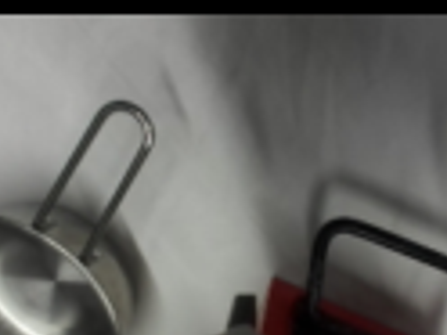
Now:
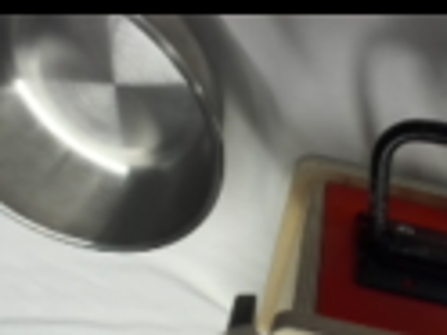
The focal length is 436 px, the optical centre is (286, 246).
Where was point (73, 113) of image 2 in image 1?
[16, 295]
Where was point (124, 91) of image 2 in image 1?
[61, 286]
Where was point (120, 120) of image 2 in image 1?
[52, 305]
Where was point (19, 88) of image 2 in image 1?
out of view
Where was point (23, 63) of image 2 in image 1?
out of view
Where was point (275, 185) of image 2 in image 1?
out of view
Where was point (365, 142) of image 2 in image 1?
out of view
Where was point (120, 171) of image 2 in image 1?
out of view
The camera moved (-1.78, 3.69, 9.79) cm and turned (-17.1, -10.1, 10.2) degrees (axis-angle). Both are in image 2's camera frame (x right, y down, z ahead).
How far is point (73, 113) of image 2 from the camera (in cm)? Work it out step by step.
Same point in image 1: (16, 295)
Lens distortion: small
Without the rotation = (16, 295) rotated by (17.1, 10.1, -10.2) degrees = (114, 202)
Disparity in y = 202 - 113 = 89 px
Pixels from centre = 202 - 246 = -44 px
Depth = (focal length * move down - pixels from centre * move ahead) / disparity = (436 * 3.69 - (-44) * 9.79) / 89 = (1608.84 - (-430.76)) / 89 = 2039.6 / 89 = 22.9 cm
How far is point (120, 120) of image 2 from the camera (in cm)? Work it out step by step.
Same point in image 1: (52, 305)
Lens distortion: small
Without the rotation = (52, 305) rotated by (17.1, 10.1, -10.2) degrees = (146, 206)
Disparity in y = 206 - 120 = 86 px
Pixels from centre = 206 - 246 = -40 px
Depth = (focal length * move down - pixels from centre * move ahead) / disparity = (436 * 3.69 - (-40) * 9.79) / 86 = (1608.84 - (-391.6)) / 86 = 2000.44 / 86 = 23.3 cm
